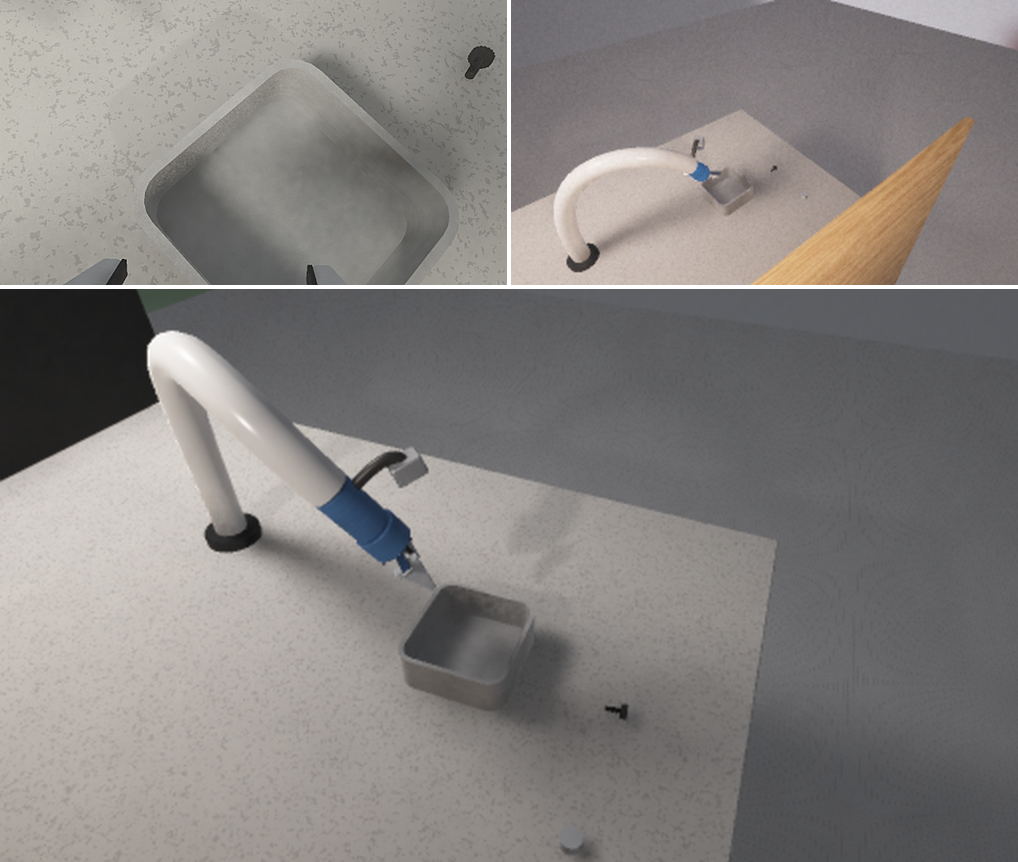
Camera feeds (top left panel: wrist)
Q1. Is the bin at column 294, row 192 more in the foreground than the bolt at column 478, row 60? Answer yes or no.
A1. Yes.

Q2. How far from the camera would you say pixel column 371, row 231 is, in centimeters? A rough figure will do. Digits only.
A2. 27

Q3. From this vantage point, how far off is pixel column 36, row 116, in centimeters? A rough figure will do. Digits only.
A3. 28

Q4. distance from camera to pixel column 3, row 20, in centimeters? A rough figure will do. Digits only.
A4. 30

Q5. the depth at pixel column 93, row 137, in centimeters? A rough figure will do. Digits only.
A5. 28

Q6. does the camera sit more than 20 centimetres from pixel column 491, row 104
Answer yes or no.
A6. Yes.

